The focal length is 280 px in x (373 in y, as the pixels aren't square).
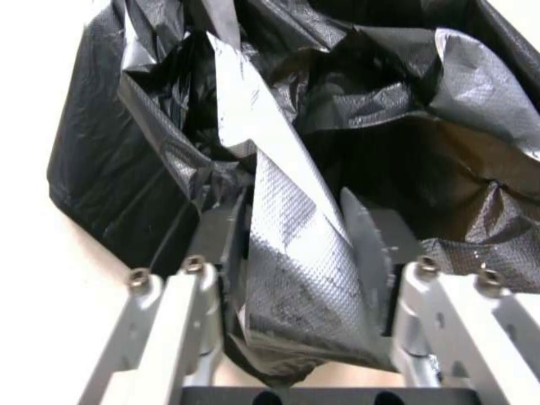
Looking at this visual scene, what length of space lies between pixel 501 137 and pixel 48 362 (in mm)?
380

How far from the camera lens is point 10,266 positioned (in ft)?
0.791

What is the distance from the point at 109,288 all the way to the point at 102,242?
0.187 feet

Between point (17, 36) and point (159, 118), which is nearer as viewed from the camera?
point (159, 118)

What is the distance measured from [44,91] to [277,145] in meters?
0.235

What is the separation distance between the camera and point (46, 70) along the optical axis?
0.233 m

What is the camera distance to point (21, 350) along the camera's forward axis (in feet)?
0.830

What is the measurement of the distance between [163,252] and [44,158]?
0.120 meters

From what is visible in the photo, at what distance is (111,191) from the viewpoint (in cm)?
22.9

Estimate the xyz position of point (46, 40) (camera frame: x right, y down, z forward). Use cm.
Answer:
(-19.0, -10.3, 23.0)

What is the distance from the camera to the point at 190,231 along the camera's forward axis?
25.7cm

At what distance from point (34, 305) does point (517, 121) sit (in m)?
0.373

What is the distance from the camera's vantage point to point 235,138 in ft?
0.405

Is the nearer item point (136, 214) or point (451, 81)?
point (451, 81)

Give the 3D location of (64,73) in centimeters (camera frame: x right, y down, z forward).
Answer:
(-18.1, -8.4, 23.7)

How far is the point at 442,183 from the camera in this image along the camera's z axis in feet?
0.492

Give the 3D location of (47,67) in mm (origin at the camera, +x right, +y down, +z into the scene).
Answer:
(-192, -87, 233)

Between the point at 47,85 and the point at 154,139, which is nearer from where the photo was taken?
the point at 154,139

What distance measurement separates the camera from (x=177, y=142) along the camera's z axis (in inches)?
5.46

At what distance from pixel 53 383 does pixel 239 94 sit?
0.976 feet

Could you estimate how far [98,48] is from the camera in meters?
0.218
